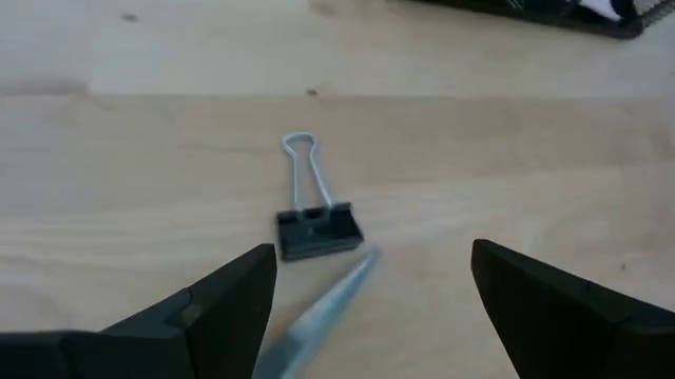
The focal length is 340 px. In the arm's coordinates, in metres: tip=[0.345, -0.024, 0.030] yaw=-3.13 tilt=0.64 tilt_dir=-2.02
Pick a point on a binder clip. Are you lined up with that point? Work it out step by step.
Binder clip: pixel (314, 219)
Where the gripper would land if it went straight down: (332, 256)
Gap right in the picture ~ -0.009 m
Gap up in the picture ~ 0.016 m
Picture right, in the arm's axes = (cos(yaw), sin(yaw)) = (cos(-3.13), sin(-3.13)) = (-1.000, -0.012)
Picture up, in the arm's axes = (-sin(yaw), cos(yaw)) = (0.012, -1.000)
Move = gap right * picture right + gap up * picture up = -0.009 * (-1.000, -0.012) + 0.016 * (0.012, -1.000) = (0.009, -0.016) m
Goal = tip + move = (0.345, -0.024) + (0.009, -0.016) = (0.354, -0.040) m
Length of the move = sqrt(0.009**2 + (-0.016)**2) = 0.018 m
Lined up (within 0.02 m)? 0.018 < 0.02, so yes
